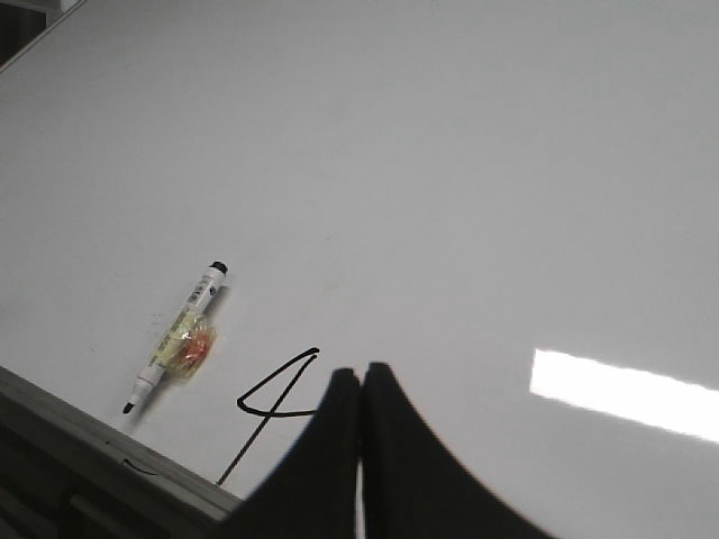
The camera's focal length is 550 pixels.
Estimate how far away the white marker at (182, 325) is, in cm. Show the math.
Actual size ~ 13.0 cm
Edge pixels: (126, 412), (223, 264)
Size in pixels = sqrt((223 - 126)**2 + (412 - 264)**2) = 177 px
Depth = focal length * actual size / size in pixels = 550 * 13.0 / 177 = 40.4 cm
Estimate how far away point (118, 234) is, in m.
0.542
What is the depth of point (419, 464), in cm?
7.7
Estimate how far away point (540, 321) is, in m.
0.363
